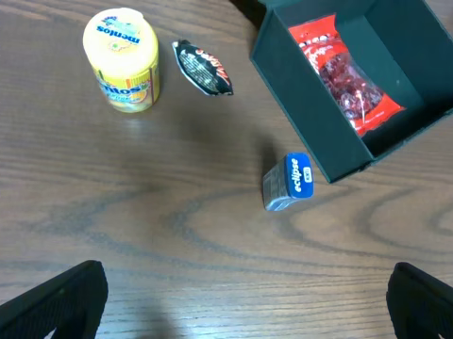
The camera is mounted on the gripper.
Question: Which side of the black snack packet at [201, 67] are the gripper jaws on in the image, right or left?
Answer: right

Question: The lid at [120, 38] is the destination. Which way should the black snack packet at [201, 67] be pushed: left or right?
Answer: left

